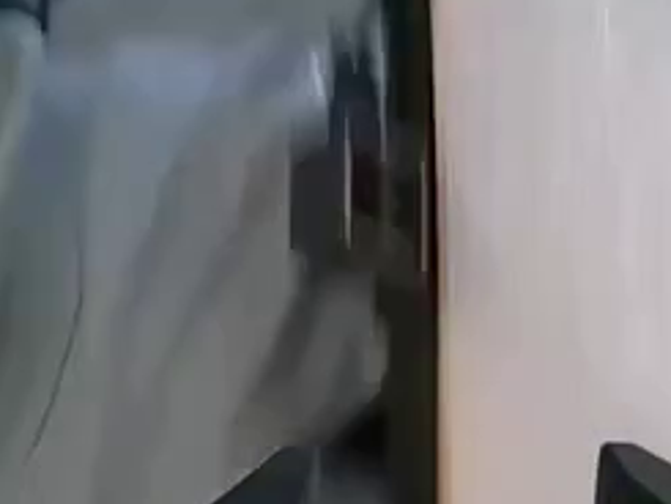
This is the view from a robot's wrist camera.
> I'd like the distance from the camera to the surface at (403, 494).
Its depth is about 29.6 centimeters.
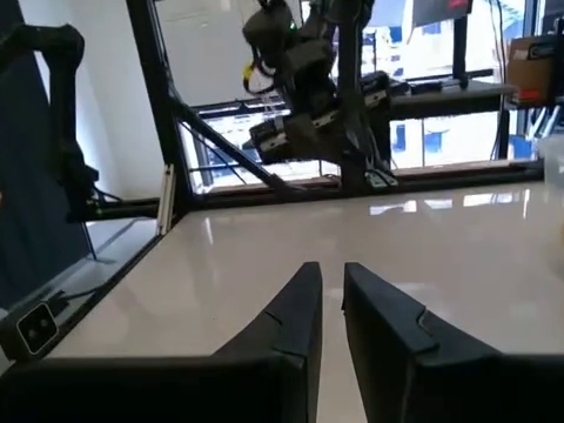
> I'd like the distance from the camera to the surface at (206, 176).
Its depth is about 86.0 centimeters.
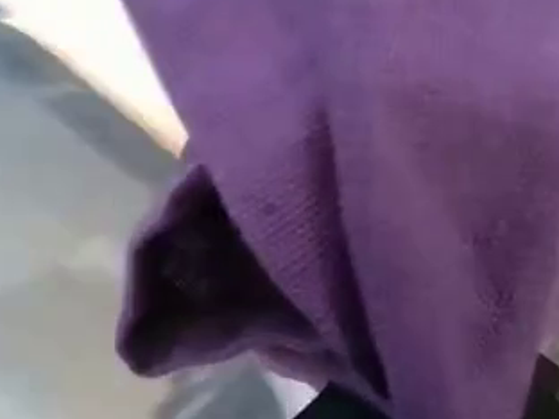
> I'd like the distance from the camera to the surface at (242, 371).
Its depth is about 31.6 centimeters.
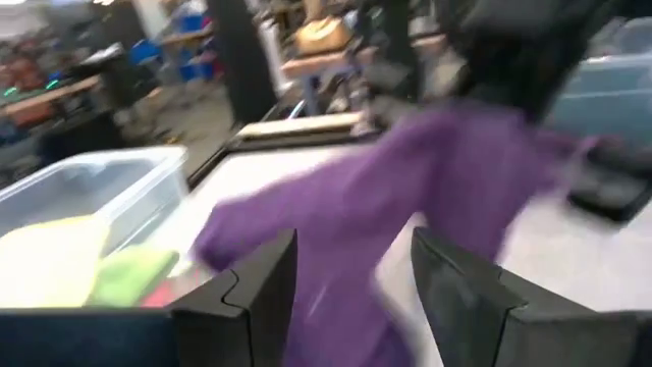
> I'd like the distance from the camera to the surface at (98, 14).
Its depth is about 362.9 centimeters.
